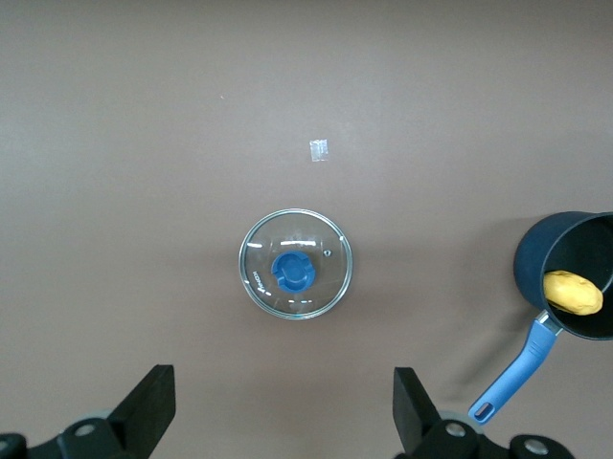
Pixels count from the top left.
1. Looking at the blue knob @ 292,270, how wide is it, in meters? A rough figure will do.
0.05 m
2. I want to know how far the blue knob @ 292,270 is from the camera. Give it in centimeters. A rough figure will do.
52 cm
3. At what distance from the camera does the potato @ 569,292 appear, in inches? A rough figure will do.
20 in
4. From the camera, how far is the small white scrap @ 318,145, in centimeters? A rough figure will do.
54 cm
